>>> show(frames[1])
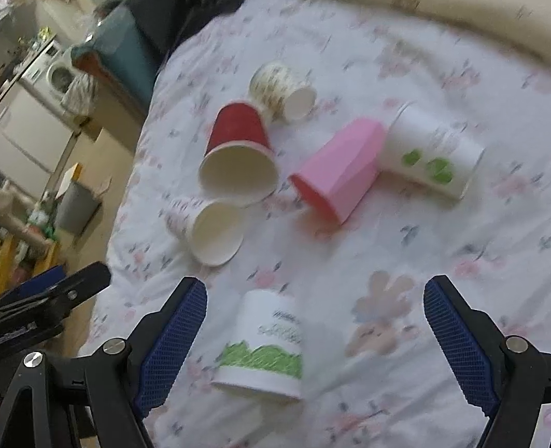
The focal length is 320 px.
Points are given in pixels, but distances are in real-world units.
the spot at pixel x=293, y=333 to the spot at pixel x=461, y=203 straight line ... 185 millimetres.
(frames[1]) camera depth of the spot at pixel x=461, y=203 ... 252 millimetres.
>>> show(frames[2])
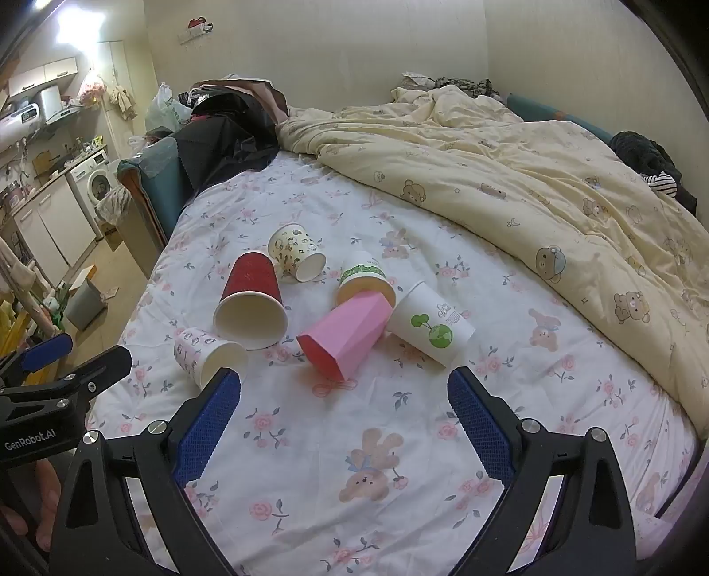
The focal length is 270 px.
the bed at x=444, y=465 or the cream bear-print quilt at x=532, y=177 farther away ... The cream bear-print quilt.
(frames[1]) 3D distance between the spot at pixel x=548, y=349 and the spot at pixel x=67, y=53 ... 3453 millimetres.
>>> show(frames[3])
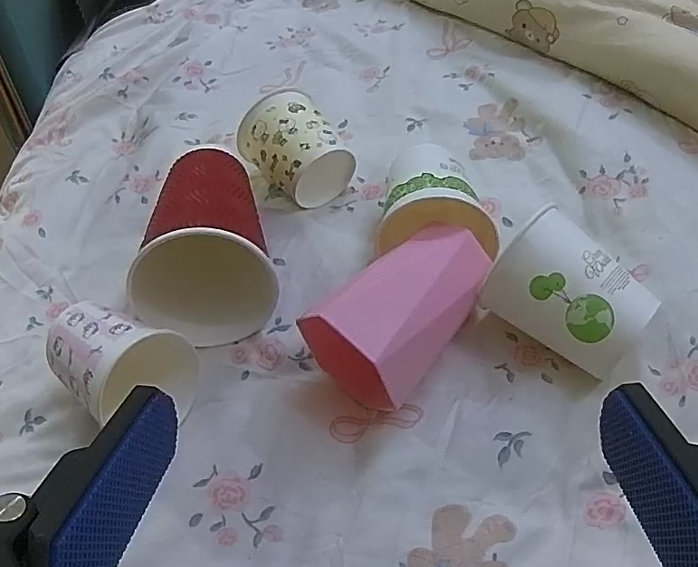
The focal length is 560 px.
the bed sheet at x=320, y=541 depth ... 251 millimetres.
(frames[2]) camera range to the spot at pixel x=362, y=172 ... 583 millimetres.
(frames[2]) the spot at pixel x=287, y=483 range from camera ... 207 millimetres.
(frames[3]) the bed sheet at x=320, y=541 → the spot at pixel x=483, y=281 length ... 158 millimetres.
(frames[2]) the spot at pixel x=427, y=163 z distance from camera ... 496 millimetres.
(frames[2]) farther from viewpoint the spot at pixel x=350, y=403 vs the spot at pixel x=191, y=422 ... The spot at pixel x=350, y=403.
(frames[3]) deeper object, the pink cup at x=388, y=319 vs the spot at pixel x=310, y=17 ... The spot at pixel x=310, y=17.
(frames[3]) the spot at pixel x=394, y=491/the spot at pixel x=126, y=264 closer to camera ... The spot at pixel x=394, y=491.
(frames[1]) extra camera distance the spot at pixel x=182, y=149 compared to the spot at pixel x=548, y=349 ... 329 millimetres.
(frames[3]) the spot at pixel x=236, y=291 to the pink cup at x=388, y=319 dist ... 100 millimetres.
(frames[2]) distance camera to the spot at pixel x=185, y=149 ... 573 millimetres.
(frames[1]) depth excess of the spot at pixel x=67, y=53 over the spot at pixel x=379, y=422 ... 2031 millimetres.
